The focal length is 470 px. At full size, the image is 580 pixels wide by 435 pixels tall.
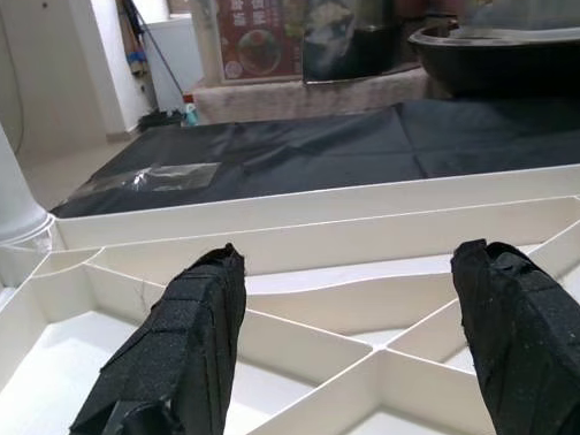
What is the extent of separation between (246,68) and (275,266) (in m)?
0.781

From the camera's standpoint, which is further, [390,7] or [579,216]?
[390,7]

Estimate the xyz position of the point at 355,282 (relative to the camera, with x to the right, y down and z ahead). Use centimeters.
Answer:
(3.4, 3.4, 23.9)

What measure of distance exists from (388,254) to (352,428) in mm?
140

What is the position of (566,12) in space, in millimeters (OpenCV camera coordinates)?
(364, -270, 598)

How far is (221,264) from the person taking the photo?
0.308ft

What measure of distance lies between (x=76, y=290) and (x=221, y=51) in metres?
0.805

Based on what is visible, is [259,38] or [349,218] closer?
[349,218]

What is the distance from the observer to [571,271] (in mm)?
276

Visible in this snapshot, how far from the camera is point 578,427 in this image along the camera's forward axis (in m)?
0.060

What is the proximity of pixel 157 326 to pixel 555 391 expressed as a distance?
0.059 metres

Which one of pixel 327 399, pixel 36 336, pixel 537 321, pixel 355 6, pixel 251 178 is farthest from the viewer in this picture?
pixel 355 6

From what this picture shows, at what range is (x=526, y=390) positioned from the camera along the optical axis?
7.2 cm

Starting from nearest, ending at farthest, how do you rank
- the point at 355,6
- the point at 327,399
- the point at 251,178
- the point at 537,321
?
the point at 537,321, the point at 327,399, the point at 251,178, the point at 355,6

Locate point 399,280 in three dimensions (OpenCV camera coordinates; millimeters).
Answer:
(57, 33, 239)

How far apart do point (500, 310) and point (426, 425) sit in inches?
4.87

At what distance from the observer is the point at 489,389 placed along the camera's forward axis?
8.6cm

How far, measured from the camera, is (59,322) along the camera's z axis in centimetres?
28.6

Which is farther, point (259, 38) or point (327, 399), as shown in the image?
point (259, 38)

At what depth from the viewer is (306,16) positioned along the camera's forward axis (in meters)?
0.947

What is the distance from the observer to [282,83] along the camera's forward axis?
1003 millimetres

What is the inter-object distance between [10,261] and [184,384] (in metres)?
0.307

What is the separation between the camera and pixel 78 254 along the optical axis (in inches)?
12.27
